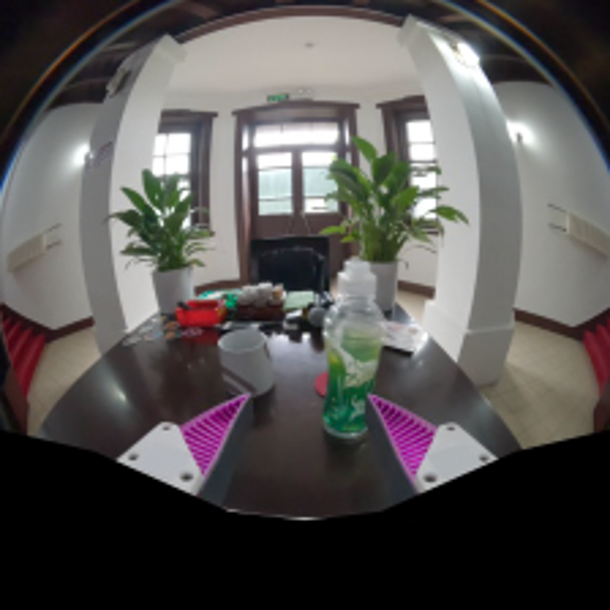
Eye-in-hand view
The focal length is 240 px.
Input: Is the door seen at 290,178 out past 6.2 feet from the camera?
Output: Yes.
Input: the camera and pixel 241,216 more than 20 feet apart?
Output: No.
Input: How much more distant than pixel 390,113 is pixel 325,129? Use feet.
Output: 1.6 feet.
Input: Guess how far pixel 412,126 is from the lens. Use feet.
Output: 7.7 feet.
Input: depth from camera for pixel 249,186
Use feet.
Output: 10.1 feet.
